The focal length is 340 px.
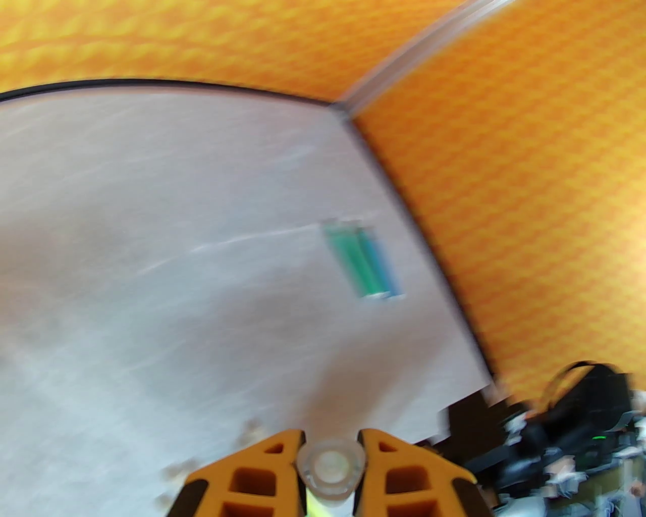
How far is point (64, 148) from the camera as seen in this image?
237 millimetres

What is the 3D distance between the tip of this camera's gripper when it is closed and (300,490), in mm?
31

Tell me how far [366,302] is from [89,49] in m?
0.49

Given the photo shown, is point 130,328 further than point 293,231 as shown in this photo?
No

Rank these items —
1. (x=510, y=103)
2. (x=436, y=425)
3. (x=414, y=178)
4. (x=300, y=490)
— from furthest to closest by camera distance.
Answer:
1. (x=414, y=178)
2. (x=510, y=103)
3. (x=436, y=425)
4. (x=300, y=490)

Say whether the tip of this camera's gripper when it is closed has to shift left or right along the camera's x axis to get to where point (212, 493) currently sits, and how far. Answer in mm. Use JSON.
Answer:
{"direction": "left", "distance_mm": 17}

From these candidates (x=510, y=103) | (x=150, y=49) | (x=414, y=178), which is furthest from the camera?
(x=414, y=178)

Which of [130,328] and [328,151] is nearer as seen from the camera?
[130,328]

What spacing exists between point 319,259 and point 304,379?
6.17 inches

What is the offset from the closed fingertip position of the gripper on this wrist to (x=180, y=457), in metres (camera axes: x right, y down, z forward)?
(-0.104, 0.098, 0.123)

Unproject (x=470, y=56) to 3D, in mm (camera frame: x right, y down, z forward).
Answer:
(313, -454, 545)

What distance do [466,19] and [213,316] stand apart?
0.72 metres

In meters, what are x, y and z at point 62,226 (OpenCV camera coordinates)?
(-0.220, -0.039, 0.218)

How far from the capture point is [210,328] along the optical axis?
0.937 feet

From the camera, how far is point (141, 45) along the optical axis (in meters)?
0.30

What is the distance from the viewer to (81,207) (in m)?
0.24

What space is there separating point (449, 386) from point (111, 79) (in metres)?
0.69

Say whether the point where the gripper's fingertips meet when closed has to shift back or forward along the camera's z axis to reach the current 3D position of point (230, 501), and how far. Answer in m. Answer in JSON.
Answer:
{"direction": "back", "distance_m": 0.037}

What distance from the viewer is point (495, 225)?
24.89 inches

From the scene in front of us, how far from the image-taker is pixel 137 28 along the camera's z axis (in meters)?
0.27

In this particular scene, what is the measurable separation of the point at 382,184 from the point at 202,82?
0.39 m

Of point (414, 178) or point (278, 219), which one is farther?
point (414, 178)

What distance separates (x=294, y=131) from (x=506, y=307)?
0.56 m

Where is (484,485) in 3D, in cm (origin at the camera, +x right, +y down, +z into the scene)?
(12.6, 16.5, 19.7)

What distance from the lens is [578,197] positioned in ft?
1.66

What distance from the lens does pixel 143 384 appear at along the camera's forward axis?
222mm

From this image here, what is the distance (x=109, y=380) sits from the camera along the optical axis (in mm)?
204
